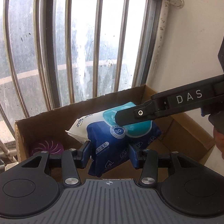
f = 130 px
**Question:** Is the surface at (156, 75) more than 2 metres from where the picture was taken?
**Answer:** No.

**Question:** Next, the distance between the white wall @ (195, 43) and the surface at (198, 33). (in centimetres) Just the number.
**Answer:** 6

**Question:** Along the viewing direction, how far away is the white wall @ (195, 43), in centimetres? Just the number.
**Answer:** 50

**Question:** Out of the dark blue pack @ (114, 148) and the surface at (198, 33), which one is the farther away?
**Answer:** surface at (198, 33)

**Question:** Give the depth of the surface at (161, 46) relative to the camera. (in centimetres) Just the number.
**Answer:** 67

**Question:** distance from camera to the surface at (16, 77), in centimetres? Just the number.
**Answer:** 41

